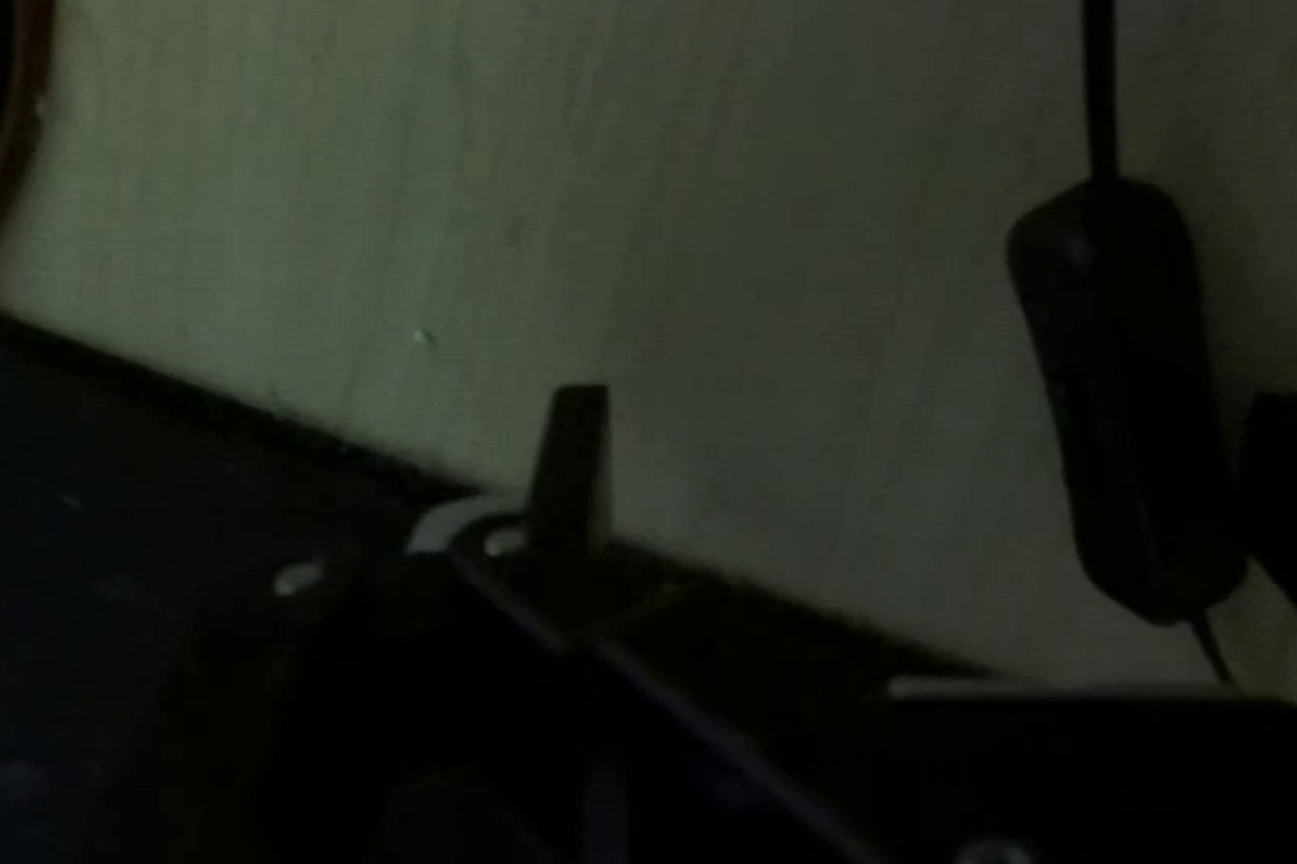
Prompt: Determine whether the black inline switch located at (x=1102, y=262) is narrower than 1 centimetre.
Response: No.

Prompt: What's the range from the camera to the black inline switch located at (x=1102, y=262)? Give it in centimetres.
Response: 14.3 centimetres from the camera.

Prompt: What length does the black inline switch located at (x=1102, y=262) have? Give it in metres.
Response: I'd put the black inline switch located at (x=1102, y=262) at 0.059 metres.

